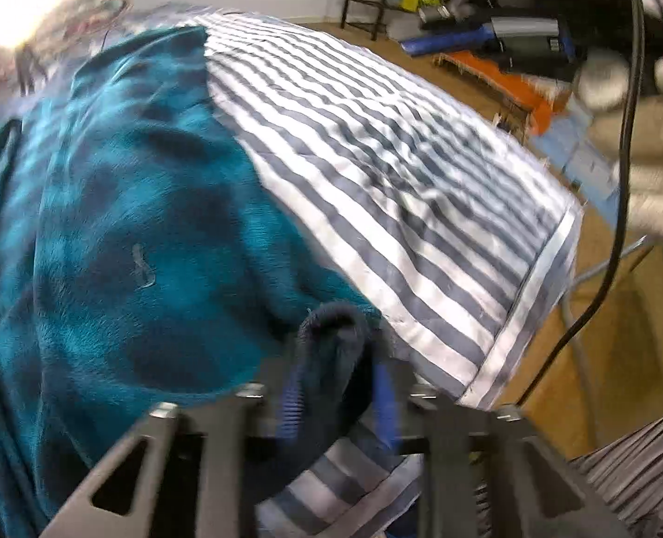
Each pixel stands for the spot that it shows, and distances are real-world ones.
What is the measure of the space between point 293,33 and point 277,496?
2.152 ft

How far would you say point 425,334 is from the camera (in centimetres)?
15.7

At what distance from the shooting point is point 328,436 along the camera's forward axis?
113 millimetres

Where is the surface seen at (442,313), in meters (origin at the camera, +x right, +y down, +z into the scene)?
(0.069, 0.028, 0.166)

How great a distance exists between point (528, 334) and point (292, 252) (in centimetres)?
18.2

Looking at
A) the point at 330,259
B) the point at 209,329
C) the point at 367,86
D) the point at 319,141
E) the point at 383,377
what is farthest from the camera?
the point at 367,86

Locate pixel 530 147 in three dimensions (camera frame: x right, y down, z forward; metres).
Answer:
(1.024, -0.631, 1.105)

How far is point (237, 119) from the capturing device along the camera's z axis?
0.792 feet

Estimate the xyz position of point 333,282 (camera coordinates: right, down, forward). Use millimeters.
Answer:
(1, 7, 162)

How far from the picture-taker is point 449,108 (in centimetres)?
32.8

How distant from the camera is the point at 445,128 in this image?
0.960ft

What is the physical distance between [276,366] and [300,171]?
0.161 meters

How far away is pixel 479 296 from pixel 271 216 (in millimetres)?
148

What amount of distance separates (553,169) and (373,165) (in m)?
1.424

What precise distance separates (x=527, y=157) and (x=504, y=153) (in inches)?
2.09

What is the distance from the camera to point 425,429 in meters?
0.066

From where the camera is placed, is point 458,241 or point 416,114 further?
point 416,114

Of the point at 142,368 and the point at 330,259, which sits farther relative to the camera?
the point at 330,259

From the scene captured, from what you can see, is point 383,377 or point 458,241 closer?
point 383,377

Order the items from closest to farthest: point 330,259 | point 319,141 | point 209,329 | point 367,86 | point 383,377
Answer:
point 383,377
point 209,329
point 330,259
point 319,141
point 367,86

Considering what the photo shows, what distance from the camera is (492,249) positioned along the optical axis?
20.0 cm

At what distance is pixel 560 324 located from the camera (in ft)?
2.010

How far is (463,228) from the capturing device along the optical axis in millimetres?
207
